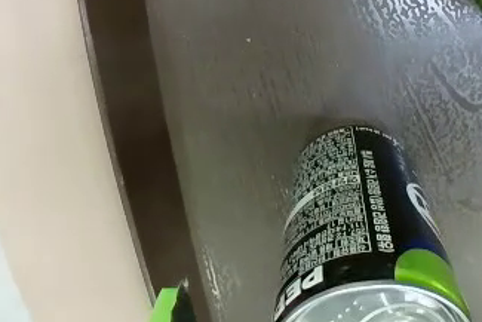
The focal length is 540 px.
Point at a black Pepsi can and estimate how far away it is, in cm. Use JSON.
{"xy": [359, 282], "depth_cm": 11.7}
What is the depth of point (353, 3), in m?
0.212
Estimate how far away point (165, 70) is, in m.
0.219
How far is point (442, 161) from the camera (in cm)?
23.6
